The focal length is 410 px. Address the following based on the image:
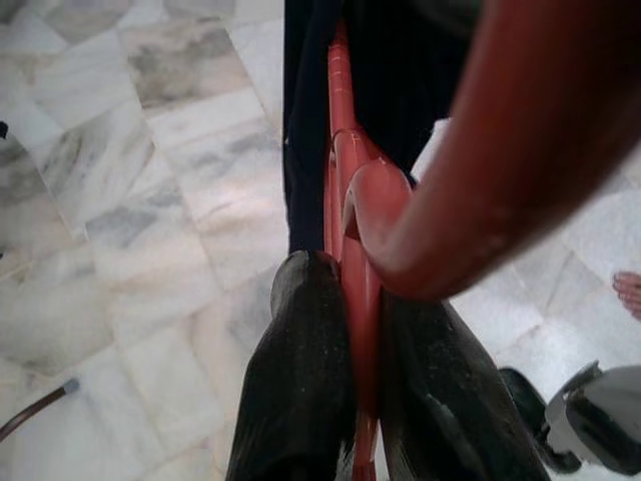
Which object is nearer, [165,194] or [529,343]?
[529,343]

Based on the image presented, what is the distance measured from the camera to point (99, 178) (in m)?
1.086

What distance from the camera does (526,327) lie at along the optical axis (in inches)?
31.88

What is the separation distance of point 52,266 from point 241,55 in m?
0.753

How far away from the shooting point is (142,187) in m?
1.057

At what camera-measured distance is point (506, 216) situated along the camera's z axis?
0.072m

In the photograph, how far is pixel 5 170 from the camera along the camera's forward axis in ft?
3.753

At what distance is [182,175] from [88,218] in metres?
0.267

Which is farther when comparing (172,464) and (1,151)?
(1,151)

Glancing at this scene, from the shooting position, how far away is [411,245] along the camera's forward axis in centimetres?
8.3

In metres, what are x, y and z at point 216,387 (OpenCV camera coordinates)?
(-0.229, 0.312, 0.867)

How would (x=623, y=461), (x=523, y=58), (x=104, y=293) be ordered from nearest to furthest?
1. (x=523, y=58)
2. (x=623, y=461)
3. (x=104, y=293)

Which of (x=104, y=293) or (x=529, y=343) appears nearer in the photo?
(x=529, y=343)

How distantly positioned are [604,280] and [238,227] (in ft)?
2.609

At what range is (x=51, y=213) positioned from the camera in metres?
1.071

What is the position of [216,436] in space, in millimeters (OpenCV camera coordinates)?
(-221, 403, 837)

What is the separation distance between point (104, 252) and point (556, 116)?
43.84 inches

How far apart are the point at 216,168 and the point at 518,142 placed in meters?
1.038

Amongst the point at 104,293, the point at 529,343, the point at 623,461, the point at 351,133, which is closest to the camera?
the point at 351,133

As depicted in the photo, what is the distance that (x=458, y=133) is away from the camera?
75mm

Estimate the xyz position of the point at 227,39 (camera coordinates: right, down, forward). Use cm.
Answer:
(-28.3, -58.6, 118.9)

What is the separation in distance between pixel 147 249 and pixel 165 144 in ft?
0.962

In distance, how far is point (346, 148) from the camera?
0.122 m
